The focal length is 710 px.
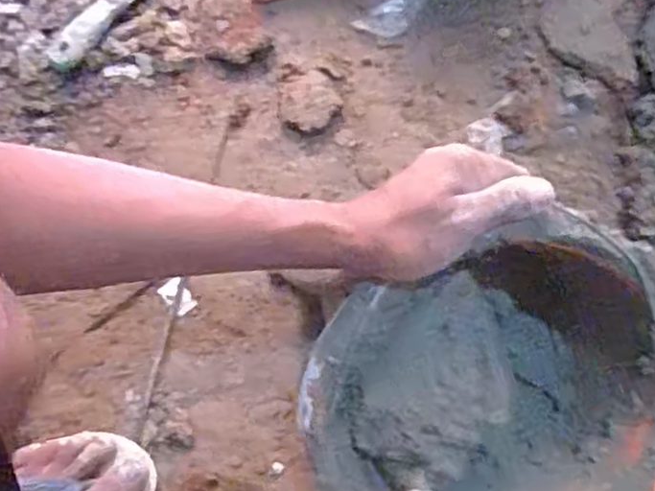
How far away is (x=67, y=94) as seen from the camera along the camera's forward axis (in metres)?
0.772

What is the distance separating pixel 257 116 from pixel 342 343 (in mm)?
366

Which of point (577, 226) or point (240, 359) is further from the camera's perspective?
point (240, 359)

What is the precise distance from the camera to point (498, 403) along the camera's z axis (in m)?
0.435

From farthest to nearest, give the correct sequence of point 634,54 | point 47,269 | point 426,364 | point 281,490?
point 634,54 > point 281,490 > point 426,364 > point 47,269

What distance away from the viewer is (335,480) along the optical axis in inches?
18.08

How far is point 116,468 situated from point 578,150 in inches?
20.67

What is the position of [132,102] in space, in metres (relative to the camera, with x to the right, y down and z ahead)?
(-0.203, -0.150, 0.770)

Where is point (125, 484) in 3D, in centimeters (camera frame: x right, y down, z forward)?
(-16.7, 19.9, 59.9)

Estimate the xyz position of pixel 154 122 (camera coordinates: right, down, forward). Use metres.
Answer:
(-0.180, -0.129, 0.767)

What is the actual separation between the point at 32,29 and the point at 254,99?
25.1 cm

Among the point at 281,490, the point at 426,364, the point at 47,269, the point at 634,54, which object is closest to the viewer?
the point at 47,269

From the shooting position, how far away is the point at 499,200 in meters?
0.400

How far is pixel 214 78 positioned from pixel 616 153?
0.429 meters

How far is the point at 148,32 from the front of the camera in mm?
780

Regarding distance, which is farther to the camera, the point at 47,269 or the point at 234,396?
the point at 234,396

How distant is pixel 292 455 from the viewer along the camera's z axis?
624 millimetres

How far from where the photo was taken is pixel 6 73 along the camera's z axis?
0.775 meters

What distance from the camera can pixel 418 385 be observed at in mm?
448

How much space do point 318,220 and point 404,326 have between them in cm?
10.0

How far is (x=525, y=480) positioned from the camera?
0.527m

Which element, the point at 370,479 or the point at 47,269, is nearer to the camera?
the point at 47,269

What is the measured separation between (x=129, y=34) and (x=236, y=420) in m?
0.423
